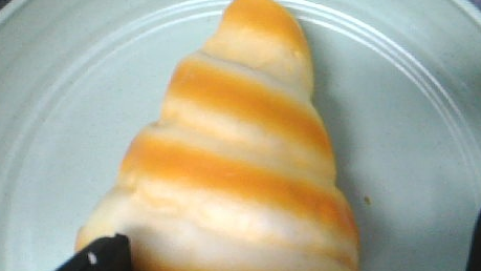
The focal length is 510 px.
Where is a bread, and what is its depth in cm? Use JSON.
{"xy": [228, 205], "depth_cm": 12.5}
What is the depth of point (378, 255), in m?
0.166
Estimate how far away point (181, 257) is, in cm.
12.0
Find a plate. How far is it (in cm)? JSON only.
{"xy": [442, 126], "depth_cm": 16.9}
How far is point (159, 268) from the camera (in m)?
0.120
